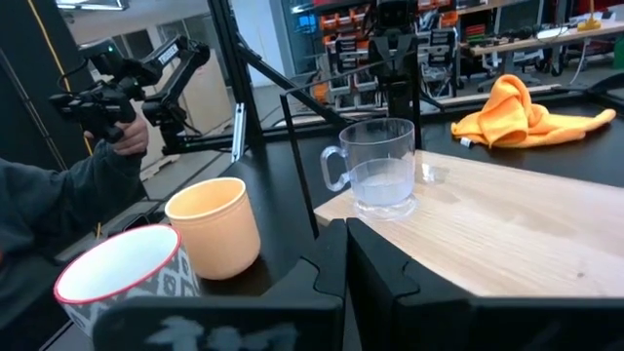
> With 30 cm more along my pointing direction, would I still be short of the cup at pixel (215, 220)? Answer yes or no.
No
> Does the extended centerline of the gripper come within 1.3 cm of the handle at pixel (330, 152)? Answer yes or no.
No
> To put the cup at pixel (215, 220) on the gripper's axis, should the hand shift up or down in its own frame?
down
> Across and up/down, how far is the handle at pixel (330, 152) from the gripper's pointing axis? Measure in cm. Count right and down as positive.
(0.5, 2.6)
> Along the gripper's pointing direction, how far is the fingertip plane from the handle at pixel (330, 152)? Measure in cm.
18.7
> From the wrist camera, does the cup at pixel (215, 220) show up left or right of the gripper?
left
